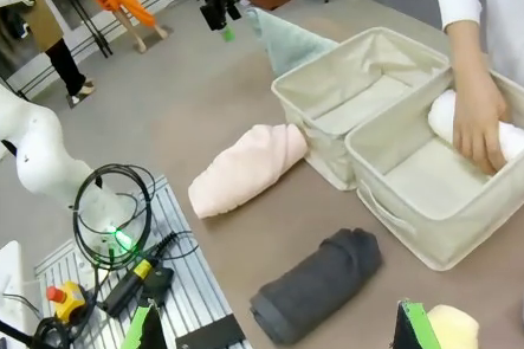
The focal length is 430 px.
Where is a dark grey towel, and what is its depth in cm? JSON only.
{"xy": [291, 304], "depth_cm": 57.1}
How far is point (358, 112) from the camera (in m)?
0.86
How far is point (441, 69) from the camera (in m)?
0.75
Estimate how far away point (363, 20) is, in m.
2.72
